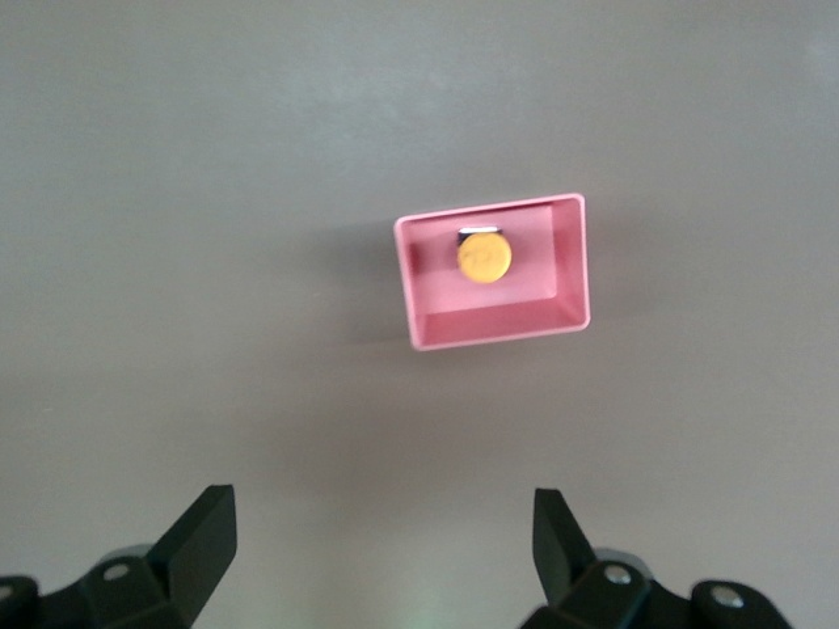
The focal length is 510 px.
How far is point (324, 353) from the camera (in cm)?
49.0
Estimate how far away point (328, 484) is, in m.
0.53
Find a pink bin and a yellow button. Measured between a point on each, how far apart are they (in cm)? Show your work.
Pink bin: pixel (540, 298), depth ≈ 47.3 cm
Yellow button: pixel (485, 254), depth ≈ 38.0 cm
Offset in the image plane ≈ 6.9 cm
Depth offset = 47.3 - 38.0 = 9.3 cm
Straight-line distance = sqrt(offset in the image plane^2 + depth offset^2) = sqrt(6.9^2 + 9.3^2) = 11.6 cm
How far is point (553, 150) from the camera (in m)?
0.44
